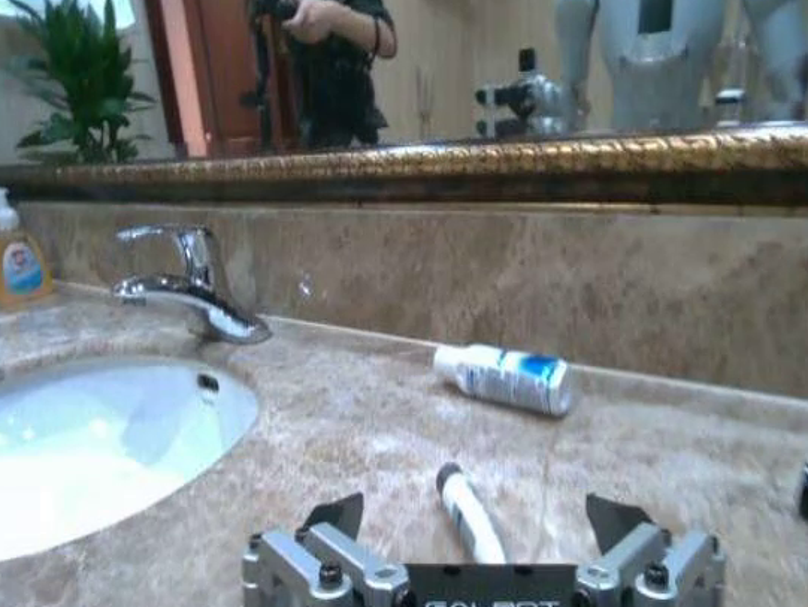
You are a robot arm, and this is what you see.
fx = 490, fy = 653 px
Let me know the length of the stubby white-and-blue tube at [505, 379]. Report lengths in centimeters. Roughly is fine. Format: JSON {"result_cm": 14}
Which lies at the greater depth: the chrome tap at [188, 280] or the stubby white-and-blue tube at [505, 379]? Format: JSON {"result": "chrome tap"}
So how far away from us is the slim white tube at [469, 515] in this picture (centimeters)? Roughly is fine. Format: JSON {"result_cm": 31}
